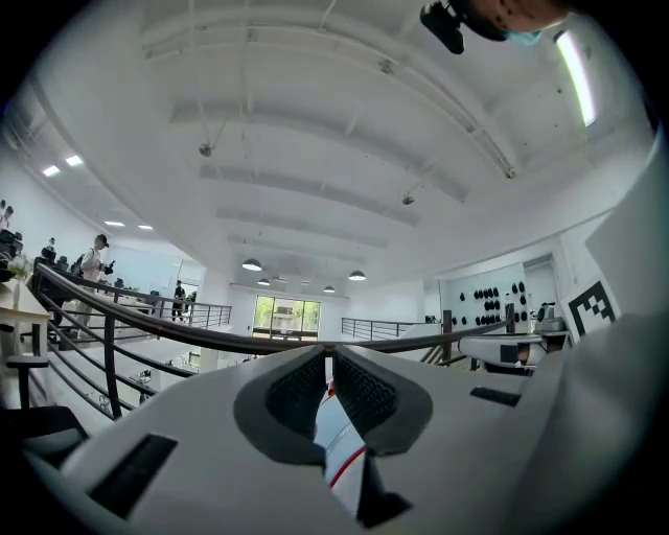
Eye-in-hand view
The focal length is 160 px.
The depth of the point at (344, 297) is 22.5ft.
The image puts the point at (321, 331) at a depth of 21.1ft.
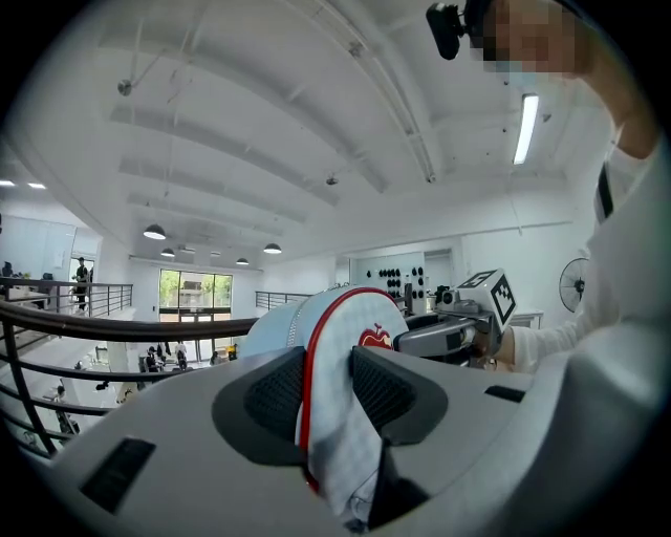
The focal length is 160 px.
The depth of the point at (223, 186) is 9.6ft.
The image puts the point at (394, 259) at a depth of 16.1ft.
